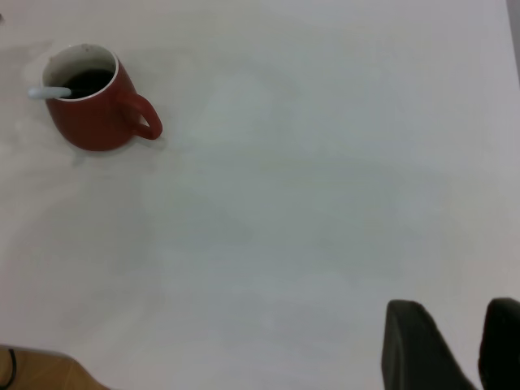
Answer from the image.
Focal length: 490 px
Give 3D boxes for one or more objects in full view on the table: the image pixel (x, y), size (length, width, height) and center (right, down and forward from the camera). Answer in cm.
- red mug: [105, 119]; [10.8, 7.8, 9.0]; [-17.0, -10.2, 54.8] cm

